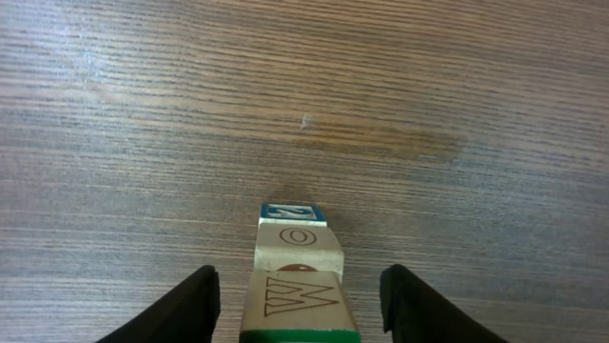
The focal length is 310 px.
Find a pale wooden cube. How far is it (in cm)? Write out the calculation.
Position in the image: (299, 248)
Edge pixels: (257, 243), (343, 255)
Size in pixels = sqrt((343 - 257)^2 + (255 - 243)^2) = 87 px
Physical size ≈ 2.9 cm
Depth = focal length * physical size / size in pixels = 310 * 2.9 / 87 = 10.3 cm
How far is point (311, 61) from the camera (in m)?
0.15
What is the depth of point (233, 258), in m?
0.16
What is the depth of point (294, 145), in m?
0.16
